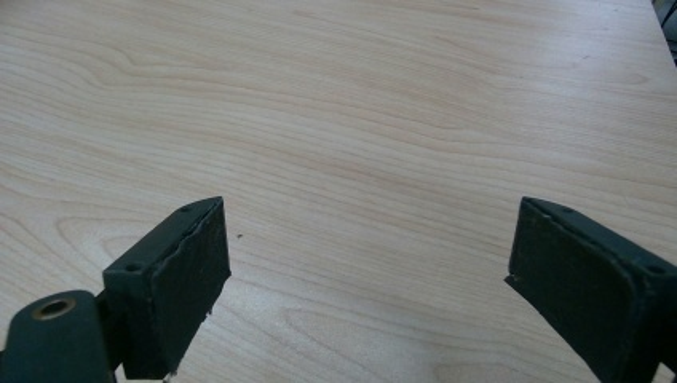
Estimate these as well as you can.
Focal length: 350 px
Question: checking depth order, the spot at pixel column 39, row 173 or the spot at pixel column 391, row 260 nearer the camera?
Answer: Should be the spot at pixel column 391, row 260.

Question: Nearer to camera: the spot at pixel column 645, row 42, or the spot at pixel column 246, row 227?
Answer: The spot at pixel column 246, row 227.

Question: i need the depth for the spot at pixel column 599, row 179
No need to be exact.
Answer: Somewhere near 174 mm.

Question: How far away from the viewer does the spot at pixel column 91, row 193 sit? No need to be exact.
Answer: 169 mm or so.

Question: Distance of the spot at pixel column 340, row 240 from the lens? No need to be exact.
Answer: Close to 153 mm.

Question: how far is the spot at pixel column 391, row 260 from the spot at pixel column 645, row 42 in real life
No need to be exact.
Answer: About 265 mm apart.

